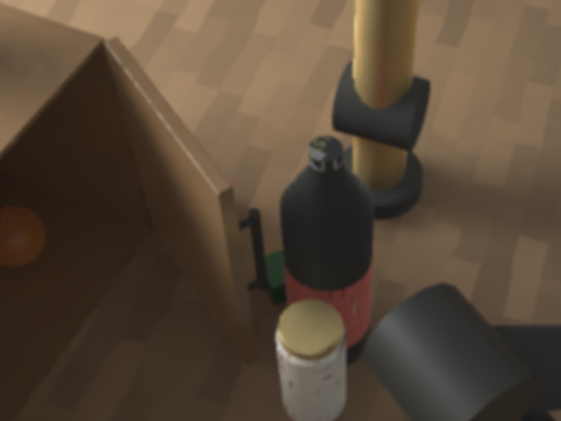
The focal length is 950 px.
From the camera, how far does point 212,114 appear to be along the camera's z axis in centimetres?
128.0

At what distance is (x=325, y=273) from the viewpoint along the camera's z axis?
887mm

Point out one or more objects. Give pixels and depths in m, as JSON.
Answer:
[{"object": "jar", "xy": [312, 362], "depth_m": 0.885}, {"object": "bottle", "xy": [330, 240], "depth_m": 0.849}]

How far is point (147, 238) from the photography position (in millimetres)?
1157

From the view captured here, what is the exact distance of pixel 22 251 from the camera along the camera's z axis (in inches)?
43.15

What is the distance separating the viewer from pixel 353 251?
0.871 metres
